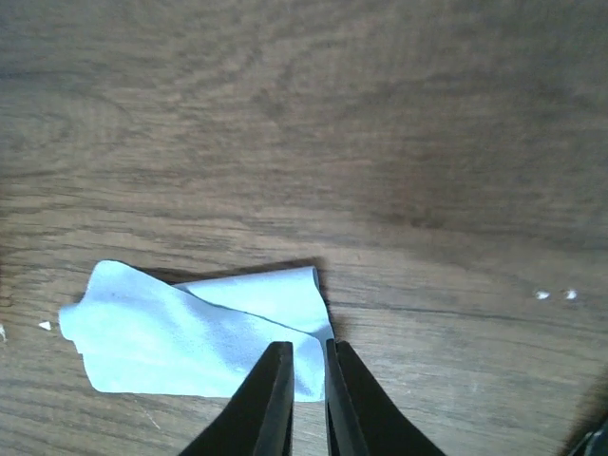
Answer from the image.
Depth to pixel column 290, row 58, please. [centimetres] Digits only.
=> 13.9
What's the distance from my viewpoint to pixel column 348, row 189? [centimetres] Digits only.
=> 13.8
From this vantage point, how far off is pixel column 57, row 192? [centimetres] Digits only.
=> 18.5
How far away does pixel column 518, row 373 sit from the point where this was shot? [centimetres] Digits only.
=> 12.8
